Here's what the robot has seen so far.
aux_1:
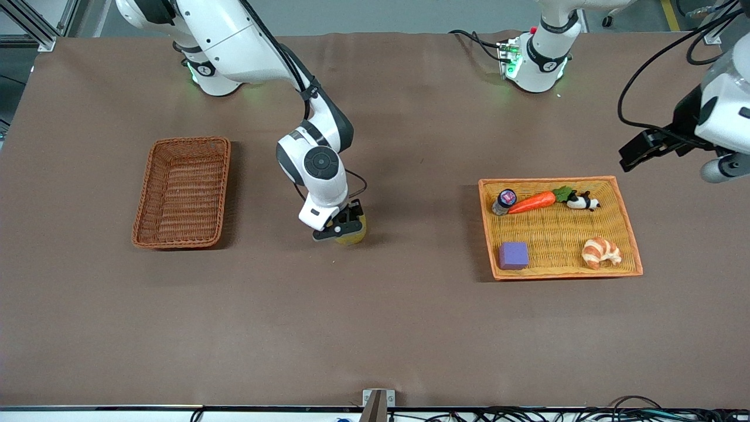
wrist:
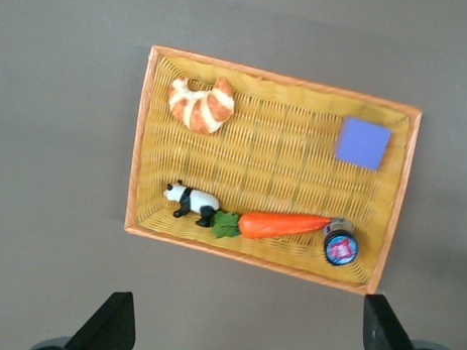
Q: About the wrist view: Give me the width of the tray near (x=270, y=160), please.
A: around 276 millimetres
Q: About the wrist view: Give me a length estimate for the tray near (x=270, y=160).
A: around 398 millimetres
